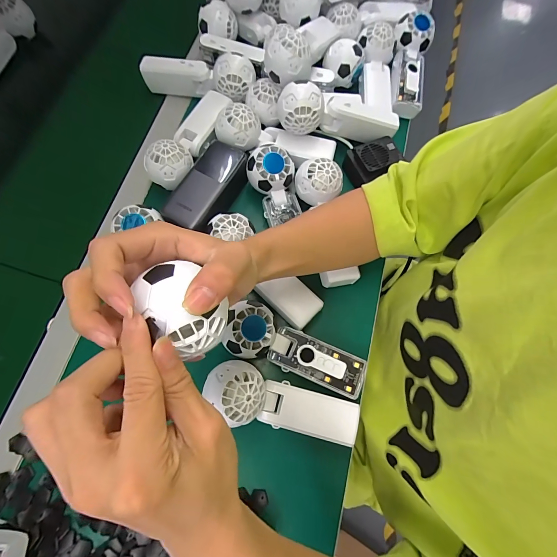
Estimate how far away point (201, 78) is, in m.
0.444
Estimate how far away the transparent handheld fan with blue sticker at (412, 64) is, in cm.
48.2
